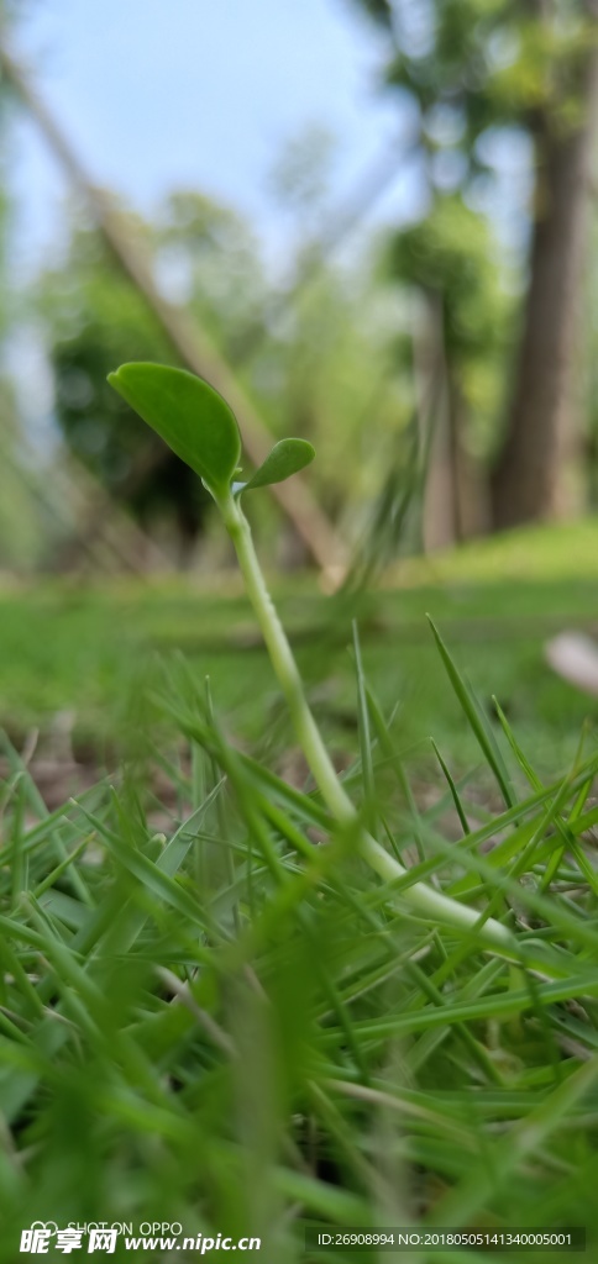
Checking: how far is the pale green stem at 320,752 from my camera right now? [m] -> The distance between the lens and the pale green stem at 320,752 is 0.173 m.
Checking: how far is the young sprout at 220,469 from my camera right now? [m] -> The distance between the lens and the young sprout at 220,469 is 0.170 m.
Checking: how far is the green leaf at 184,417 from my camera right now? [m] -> The distance between the lens and the green leaf at 184,417 is 0.165 m.
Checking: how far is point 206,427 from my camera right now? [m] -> The distance between the lens and point 206,427 is 0.166 m.
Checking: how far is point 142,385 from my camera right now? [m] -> The distance between the lens and point 142,385 is 0.162 m.
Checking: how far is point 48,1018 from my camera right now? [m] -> The distance between the lens and point 48,1018 is 0.161 m.
